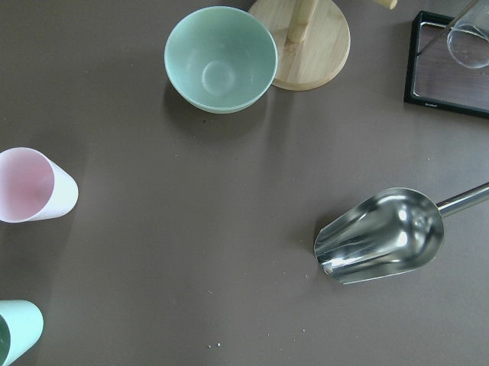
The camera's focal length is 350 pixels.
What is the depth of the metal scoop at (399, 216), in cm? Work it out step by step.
Actual span ≈ 9.6 cm
Edges: (386, 189), (424, 264)
Span in pixels = √((424 − 386)² + (264 − 189)²) = 84 px
Distance = focal length × actual span ÷ span in pixels = 350 × 9.6 ÷ 84 = 40.0 cm
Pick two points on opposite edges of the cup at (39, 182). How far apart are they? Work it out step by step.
Actual span ≈ 7.1 cm
Edges: (39, 152), (39, 219)
Span in pixels = 219 − 152 = 67 px
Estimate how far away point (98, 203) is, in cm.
44.0
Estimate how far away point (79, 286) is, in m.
0.421
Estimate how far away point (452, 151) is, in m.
0.475
